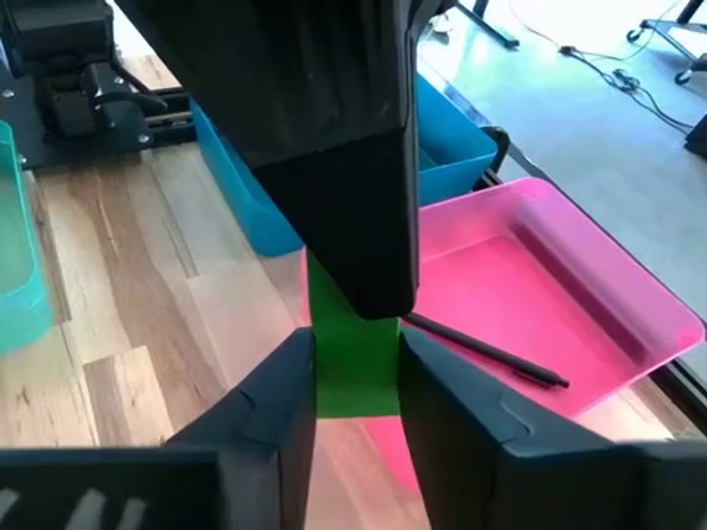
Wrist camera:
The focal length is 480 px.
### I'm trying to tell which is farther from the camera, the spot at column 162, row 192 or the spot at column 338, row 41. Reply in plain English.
The spot at column 162, row 192 lies farther out.

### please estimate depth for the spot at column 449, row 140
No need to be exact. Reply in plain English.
About 20 in.

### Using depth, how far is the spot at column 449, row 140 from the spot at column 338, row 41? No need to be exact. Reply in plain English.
They're about 18 in apart.

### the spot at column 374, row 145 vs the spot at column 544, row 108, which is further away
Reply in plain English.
The spot at column 544, row 108 is the farther one.

